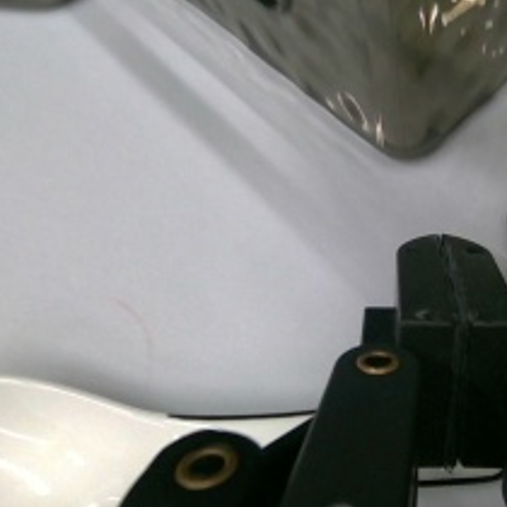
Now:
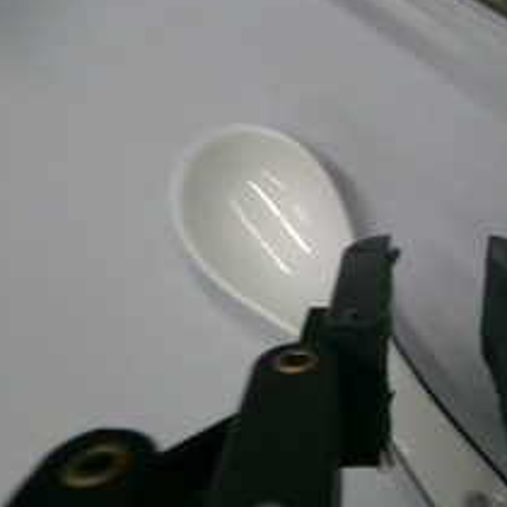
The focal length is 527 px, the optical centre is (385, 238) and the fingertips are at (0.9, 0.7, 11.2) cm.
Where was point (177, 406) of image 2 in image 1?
out of view
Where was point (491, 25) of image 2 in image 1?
[342, 142]
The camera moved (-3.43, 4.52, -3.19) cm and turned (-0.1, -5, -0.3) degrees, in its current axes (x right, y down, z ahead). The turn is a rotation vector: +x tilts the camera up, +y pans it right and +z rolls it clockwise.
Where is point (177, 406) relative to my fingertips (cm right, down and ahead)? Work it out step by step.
Same point in image 1: out of view, so can't triangulate
Depth ≈ 13.9 cm
Right of the camera = (x - centre x) · depth / focal length = (177 - 385) · 13.9 / 527 = -5.5 cm
Down from the camera = (y - centre y) · depth / focal length = (406 - 238) · 13.9 / 527 = 4.4 cm
Offset = (right, down, depth) - fingertips = (-5.5, 4.4, 13.9) - (0.9, 0.7, 11.2) = (-6.4, 3.7, 2.7) cm
Between the fingers? no
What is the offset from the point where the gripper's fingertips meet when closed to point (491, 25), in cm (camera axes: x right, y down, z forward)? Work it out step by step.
Same point in image 1: (342, 142)
Lens distortion: small
With the camera's turn undone = (342, 142) rotated by (0.1, 5, 0.3) degrees = (389, 141)
Shift in y = 141 - 25 = 116 px
Pixels from centre = 141 - 238 = -97 px
Depth = (focal length · move down - pixels from centre · move ahead) / shift = (527 · 4.52 - (-97) · (-3.19)) / 116 = (2382.04 - 309.43) / 116 = 2072.61 / 116 = 17.9 cm
Right of the camera = (x - centre x) · depth / focal length = (491 - 385) · 17.9 / 527 = 3.6 cm
Down from the camera = (y - centre y) · depth / focal length = (25 - 238) · 17.9 / 527 = -7.2 cm
Offset = (right, down, depth) - fingertips = (3.6, -7.2, 17.9) - (0.9, 0.7, 11.2) = (2.7, -7.9, 6.7) cm
Between the fingers? no
